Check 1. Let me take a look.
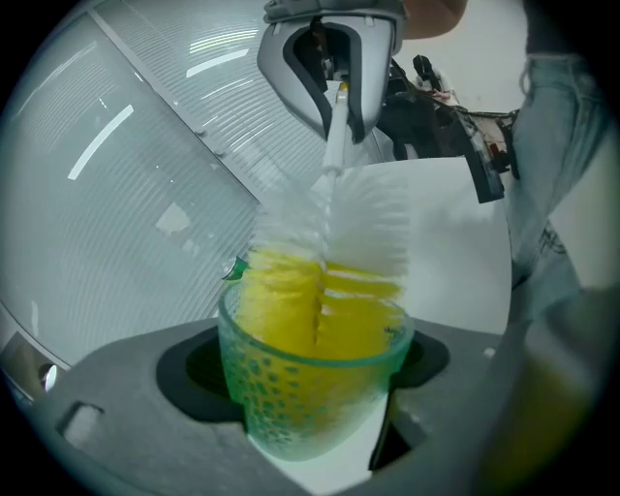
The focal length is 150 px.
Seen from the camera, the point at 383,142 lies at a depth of 1094 mm.
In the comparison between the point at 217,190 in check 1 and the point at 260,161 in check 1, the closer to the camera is the point at 217,190 in check 1.
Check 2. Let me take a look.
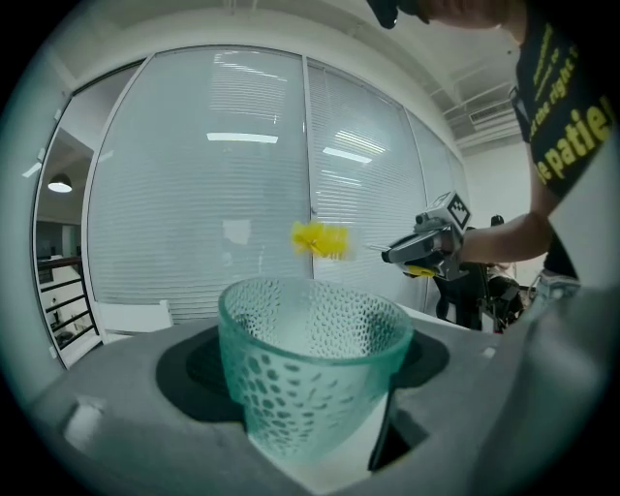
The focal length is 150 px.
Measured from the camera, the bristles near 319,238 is 228 mm away.
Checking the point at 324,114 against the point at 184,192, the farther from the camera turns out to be the point at 324,114.
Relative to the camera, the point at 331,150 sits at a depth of 698 mm.
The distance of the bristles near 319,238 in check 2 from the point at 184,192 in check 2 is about 584 mm.
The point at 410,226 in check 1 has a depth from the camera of 239 mm.
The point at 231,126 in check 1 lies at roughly 397 mm from the camera.
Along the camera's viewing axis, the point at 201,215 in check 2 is 480 mm out.
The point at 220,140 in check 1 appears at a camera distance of 389 mm.
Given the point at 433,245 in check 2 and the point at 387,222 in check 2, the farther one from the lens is the point at 387,222 in check 2.
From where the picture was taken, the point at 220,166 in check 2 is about 498 mm away.
